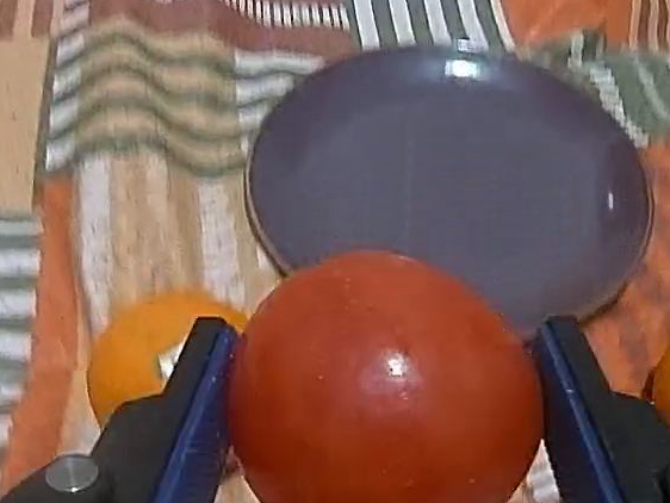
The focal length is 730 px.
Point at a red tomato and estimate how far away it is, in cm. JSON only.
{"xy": [385, 403], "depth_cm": 9.1}
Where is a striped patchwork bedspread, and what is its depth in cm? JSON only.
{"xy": [7, 129], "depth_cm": 34.6}
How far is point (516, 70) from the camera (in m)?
0.404
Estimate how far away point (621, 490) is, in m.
0.075
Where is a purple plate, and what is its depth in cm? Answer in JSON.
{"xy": [464, 161], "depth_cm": 36.2}
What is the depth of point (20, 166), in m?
0.334
